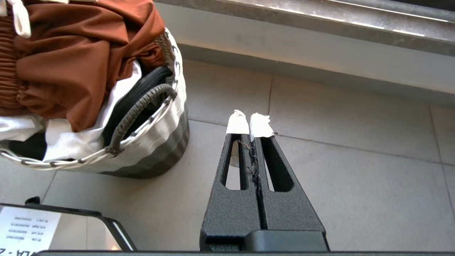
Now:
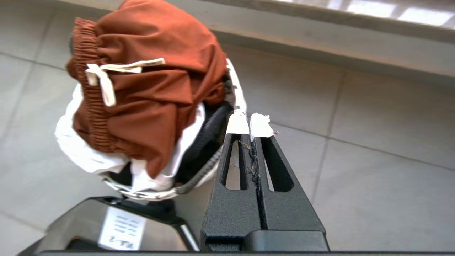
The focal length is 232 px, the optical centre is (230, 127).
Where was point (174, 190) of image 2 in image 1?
[103, 149]
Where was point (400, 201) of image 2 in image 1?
[337, 184]
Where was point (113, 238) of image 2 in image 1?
[4, 250]
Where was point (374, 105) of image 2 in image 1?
[300, 103]
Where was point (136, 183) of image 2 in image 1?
[49, 152]
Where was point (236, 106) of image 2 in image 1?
[175, 64]
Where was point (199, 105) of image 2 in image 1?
[135, 63]
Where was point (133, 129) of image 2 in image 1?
[53, 66]
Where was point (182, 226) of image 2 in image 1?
[113, 223]
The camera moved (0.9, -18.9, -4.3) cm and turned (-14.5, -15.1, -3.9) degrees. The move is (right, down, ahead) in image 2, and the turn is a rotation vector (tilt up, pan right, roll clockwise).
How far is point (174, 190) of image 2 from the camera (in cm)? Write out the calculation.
Match in image 1: (103, 149)
Lens distortion: small
With the camera's turn undone = (103, 149) rotated by (14.5, 15.1, 3.9) degrees = (174, 84)
Disparity in y = 84 − 190 = -106 px
Pixels from centre = 84 − 127 = -43 px
Depth = (focal length × move down − pixels from centre × move ahead) ÷ disparity = (232 × (-18.9) − (-43) × (-4.3)) ÷ (-106) = (-4384.8 − 184.9) ÷ (-106) = -4569.7 ÷ (-106) = 43.1 cm
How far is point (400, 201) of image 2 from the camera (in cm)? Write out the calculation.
Match in image 1: (337, 184)
Lens distortion: small
With the camera's turn undone = (337, 184) rotated by (14.5, 15.1, 3.9) degrees = (415, 139)
Disparity in y = 139 − 201 = -62 px
Pixels from centre = 139 − 127 = 12 px
Depth = (focal length × move down − pixels from centre × move ahead) ÷ disparity = (232 × (-18.9) − 12 × (-4.3)) ÷ (-62) = (-4384.8 − (-51.6)) ÷ (-62) = -4333.2 ÷ (-62) = 69.9 cm
